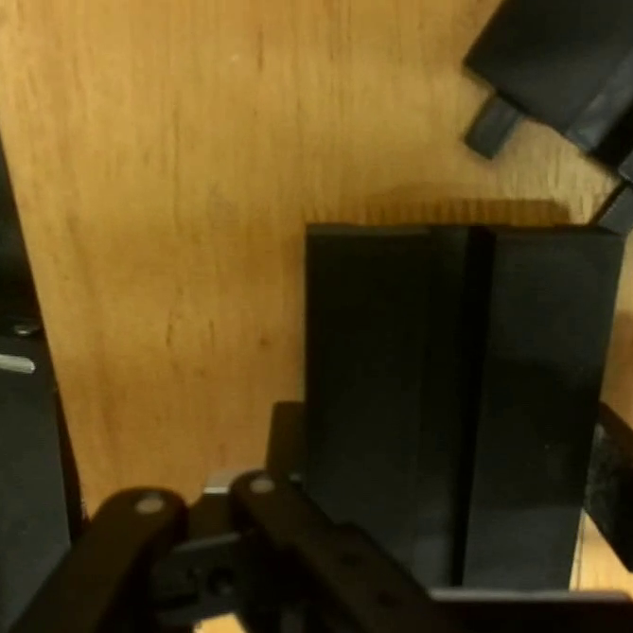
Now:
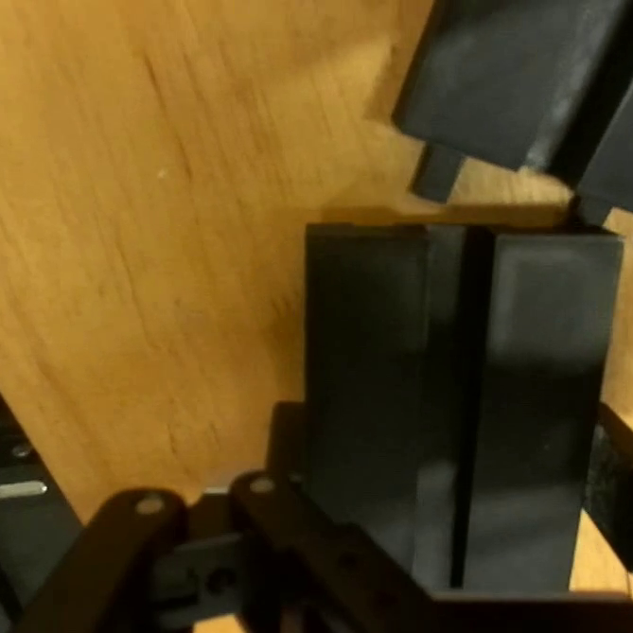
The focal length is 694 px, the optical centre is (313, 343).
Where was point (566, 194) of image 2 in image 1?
[607, 185]
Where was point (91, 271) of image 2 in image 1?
[142, 135]
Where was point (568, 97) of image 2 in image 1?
[632, 85]
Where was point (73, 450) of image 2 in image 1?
[72, 313]
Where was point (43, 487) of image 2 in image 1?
[33, 367]
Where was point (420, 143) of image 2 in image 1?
[484, 92]
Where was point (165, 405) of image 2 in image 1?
[171, 291]
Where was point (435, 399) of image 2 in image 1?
moved
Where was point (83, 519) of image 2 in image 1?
[61, 388]
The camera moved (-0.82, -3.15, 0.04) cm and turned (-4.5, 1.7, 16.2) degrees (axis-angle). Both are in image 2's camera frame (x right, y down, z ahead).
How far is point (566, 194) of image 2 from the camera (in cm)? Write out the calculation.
In image 1: (607, 185)
Lens distortion: small
With the camera's turn undone = (607, 185) rotated by (4.5, -1.7, -16.2) degrees = (526, 55)
Parallax in y = 55 − 194 = -139 px
Pixels from centre = 55 − 343 = -288 px
Depth = (focal length × move down − pixels from centre × move ahead) ÷ parallax = (694 × (-3.15) − (-288) × 0.04) ÷ (-139) = (-2186.1 − (-11.52)) ÷ (-139) = -2174.58 ÷ (-139) = 15.6 cm
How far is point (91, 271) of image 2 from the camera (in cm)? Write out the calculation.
In image 1: (142, 135)
Lens distortion: small
With the camera's turn undone = (142, 135) rotated by (4.5, -1.7, -16.2) degrees = (55, 134)
Parallax in y = 134 − 271 = -137 px
Pixels from centre = 134 − 343 = -209 px
Depth = (focal length × move down − pixels from centre × move ahead) ÷ parallax = (694 × (-3.15) − (-209) × 0.04) ÷ (-137) = (-2186.1 − (-8.36)) ÷ (-137) = -2177.74 ÷ (-137) = 15.9 cm
